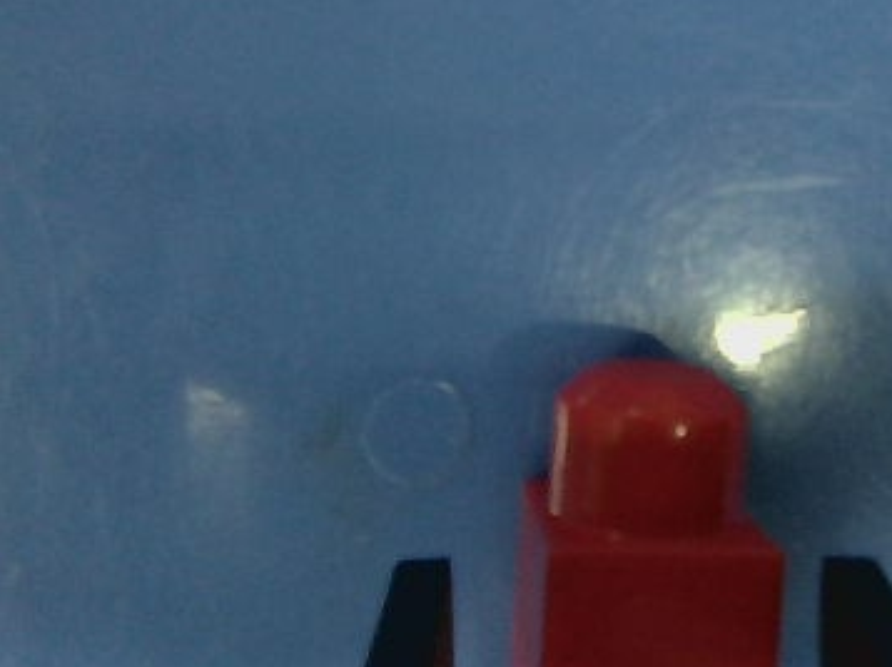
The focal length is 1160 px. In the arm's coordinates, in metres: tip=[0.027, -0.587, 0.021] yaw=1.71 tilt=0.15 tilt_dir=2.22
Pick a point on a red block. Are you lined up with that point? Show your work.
Red block: pixel (649, 593)
Spot straight below the gripper: (649, 612)
Error right in the image ≈ -0.004 m
Error up in the image ≈ 0.010 m
Image right, in the arm's axes = (cos(yaw), sin(yaw)) = (cos(1.71), sin(1.71)) = (-0.139, 0.990)
Image up, in the arm's axes = (-sin(yaw), cos(yaw)) = (-0.990, -0.139)
Move = error right × image right + error up × image up = -0.004 × (-0.139, 0.990) + 0.010 × (-0.990, -0.139) = (-0.009, -0.005) m
Goal = tip + move = (0.027, -0.587) + (-0.009, -0.005) = (0.018, -0.592) m
Length of the move = √((-0.009)² + (-0.005)²) = 0.010 m
Lined up (within 0.02 m)? 0.010 < 0.02, so yes
